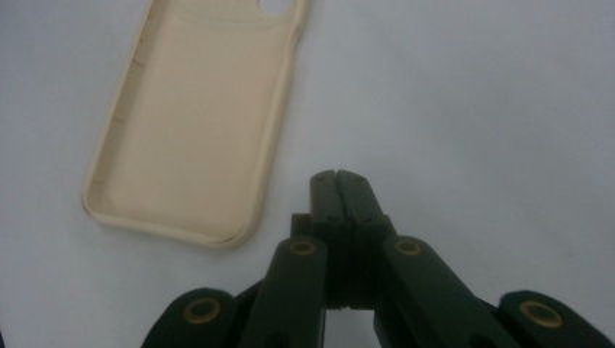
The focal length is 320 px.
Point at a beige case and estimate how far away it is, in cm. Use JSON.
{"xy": [176, 181], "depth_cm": 14.9}
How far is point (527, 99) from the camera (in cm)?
13.9
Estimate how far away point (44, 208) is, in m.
0.154
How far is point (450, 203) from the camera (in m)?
0.133
